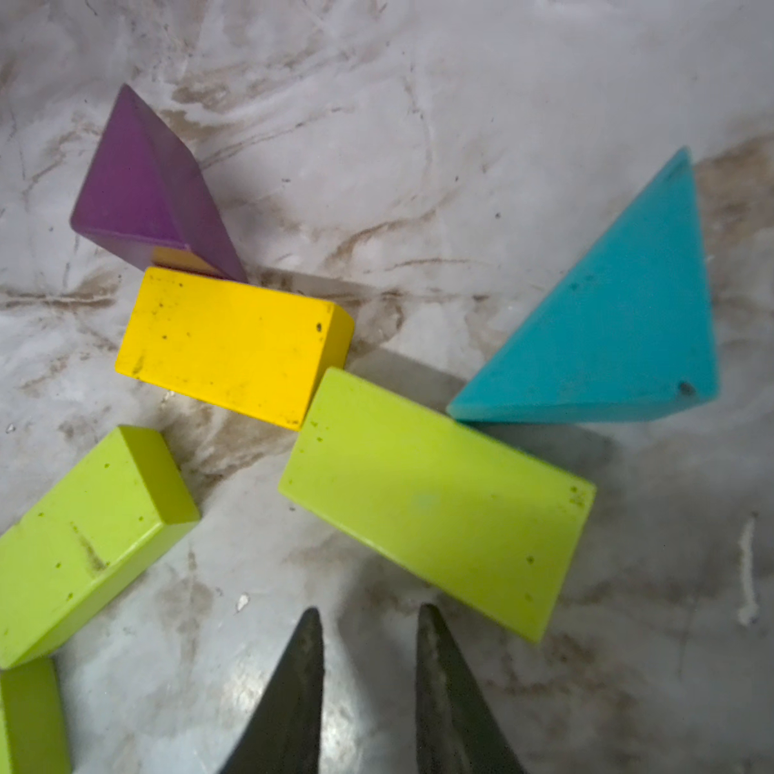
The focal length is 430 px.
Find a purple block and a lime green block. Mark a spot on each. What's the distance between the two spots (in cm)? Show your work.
Purple block: at (145, 208), depth ≈ 10.5 cm
Lime green block: at (459, 506), depth ≈ 8.6 cm
Gap in the image plane ≈ 9.5 cm
Depth gap = 10.5 - 8.6 = 1.9 cm
Straight-line distance = √(gap in the image plane² + depth gap²) = √(9.5² + 1.9²) = 9.7 cm
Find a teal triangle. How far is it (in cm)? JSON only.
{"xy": [609, 356], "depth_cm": 7.0}
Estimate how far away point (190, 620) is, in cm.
11.5
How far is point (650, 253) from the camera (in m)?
0.07
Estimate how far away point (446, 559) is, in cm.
8.5
